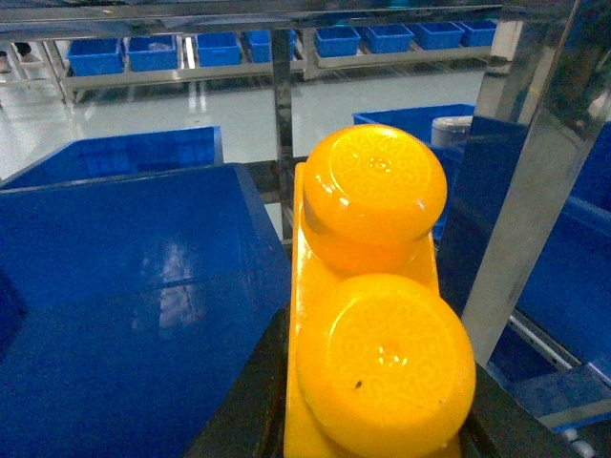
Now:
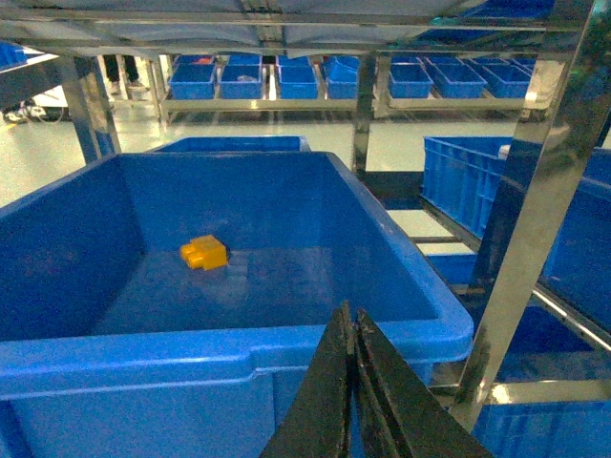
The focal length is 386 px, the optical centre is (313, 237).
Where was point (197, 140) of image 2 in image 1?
[90, 144]
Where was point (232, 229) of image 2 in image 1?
[134, 268]
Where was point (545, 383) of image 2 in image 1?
hidden
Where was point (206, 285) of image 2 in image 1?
[105, 351]
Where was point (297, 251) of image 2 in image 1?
[217, 282]
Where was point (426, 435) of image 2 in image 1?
on the gripper
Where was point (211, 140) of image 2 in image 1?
[108, 141]
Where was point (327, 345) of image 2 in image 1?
on the gripper
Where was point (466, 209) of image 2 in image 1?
hidden
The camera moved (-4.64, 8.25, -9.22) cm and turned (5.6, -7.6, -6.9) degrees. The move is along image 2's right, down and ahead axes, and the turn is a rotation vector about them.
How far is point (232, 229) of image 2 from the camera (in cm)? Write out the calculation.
In image 1: (134, 268)
Lens distortion: small
Corrected for the turn = (134, 268) rotated by (-5.6, 7.6, 6.9) degrees = (187, 286)
Parallax in y = 286 - 229 = 57 px
Pixels from centre = 286 - 237 = 49 px
Depth = (focal length * move down - pixels from centre * move ahead) / parallax = (386 * 8.25 - 49 * (-9.22)) / 57 = (3184.5 - (-451.78)) / 57 = 3636.28 / 57 = 63.8 cm
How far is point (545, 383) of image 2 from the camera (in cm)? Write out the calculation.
In image 1: hidden, so can't triangulate
Depth ~ 40.5 cm
